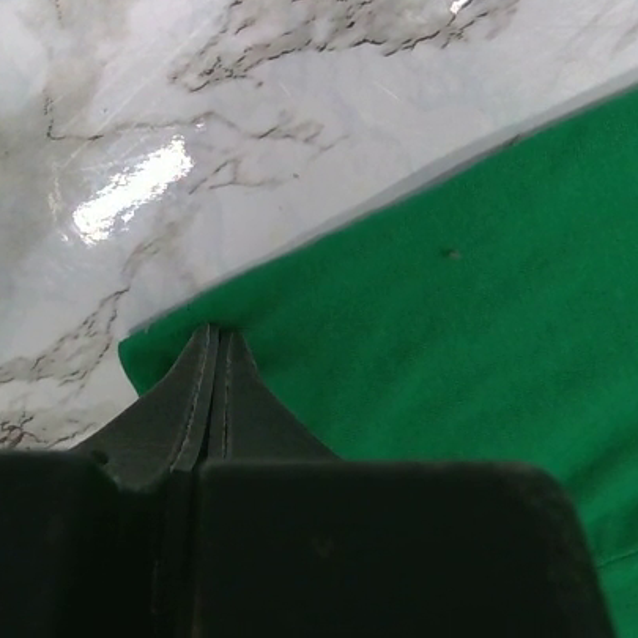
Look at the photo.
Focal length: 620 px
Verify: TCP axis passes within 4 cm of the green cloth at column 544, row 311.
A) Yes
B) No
B) No

